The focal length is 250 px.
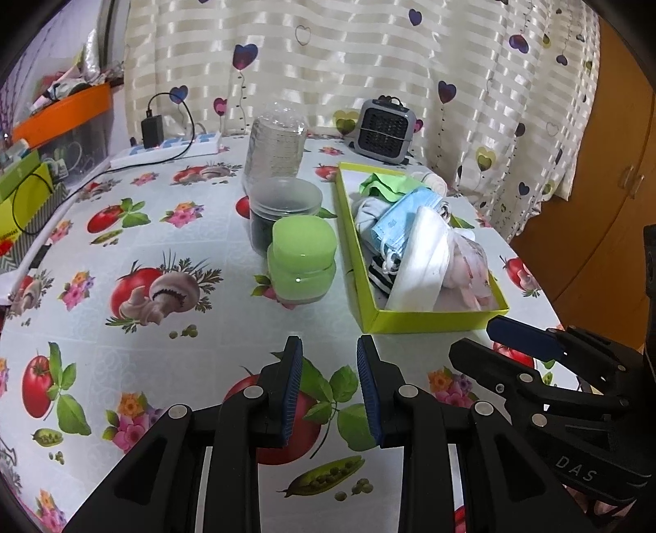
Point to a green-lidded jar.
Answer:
(304, 258)

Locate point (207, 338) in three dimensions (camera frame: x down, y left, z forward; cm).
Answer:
(4.7, 9.5, 18.1)

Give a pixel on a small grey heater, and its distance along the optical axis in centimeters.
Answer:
(386, 127), 44.9 centimeters

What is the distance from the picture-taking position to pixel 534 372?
8.1 cm

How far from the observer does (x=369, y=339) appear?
0.116m

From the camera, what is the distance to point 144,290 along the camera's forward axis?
0.196 m

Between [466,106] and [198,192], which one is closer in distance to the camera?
[198,192]

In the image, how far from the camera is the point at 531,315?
25.5 centimetres

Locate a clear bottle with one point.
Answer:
(277, 144)

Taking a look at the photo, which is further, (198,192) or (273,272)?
(198,192)

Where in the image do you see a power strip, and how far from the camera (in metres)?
(172, 148), 0.386 metres

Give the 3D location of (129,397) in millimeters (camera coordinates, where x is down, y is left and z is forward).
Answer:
(90, 149, 130)

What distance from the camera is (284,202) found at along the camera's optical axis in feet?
0.713

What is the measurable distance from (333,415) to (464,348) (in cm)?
9.9

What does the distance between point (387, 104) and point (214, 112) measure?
404 millimetres

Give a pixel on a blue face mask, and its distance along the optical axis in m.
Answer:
(404, 224), 0.220 m

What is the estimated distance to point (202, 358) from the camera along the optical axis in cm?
16.8

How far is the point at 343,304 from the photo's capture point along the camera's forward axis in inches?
8.89

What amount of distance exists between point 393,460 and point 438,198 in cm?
23.1

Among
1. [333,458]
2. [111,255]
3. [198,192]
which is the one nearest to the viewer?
[333,458]

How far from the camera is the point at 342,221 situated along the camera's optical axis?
1.020 ft

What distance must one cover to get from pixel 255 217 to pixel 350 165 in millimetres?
225

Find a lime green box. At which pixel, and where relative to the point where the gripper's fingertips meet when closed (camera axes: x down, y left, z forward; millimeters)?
[435, 318], offset (-1, -91, 68)
